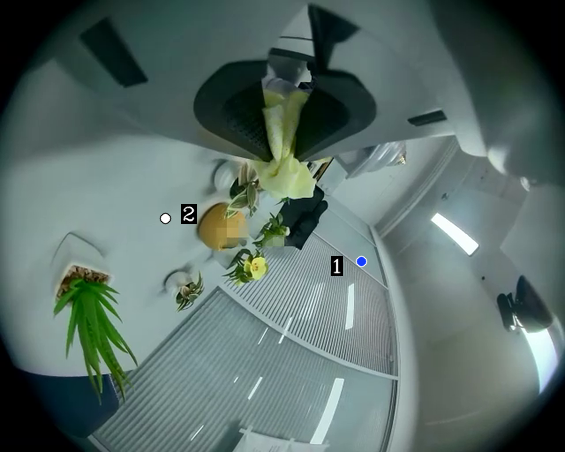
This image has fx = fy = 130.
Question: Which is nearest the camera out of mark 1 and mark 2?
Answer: Mark 2

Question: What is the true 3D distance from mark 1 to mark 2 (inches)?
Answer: 80.1 in

